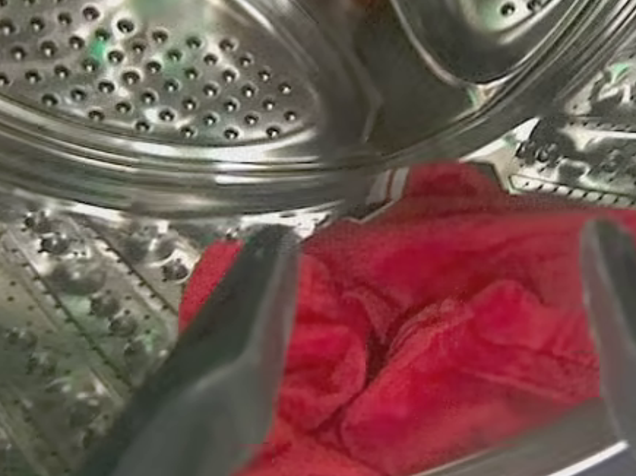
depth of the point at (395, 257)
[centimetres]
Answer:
about 30.6 centimetres
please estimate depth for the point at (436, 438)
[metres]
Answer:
about 0.259 metres
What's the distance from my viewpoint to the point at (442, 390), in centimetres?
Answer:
about 27.1 centimetres
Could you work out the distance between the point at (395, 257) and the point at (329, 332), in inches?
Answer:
about 1.8 inches
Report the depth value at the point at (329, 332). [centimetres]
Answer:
about 28.3 centimetres
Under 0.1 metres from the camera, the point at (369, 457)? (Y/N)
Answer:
N
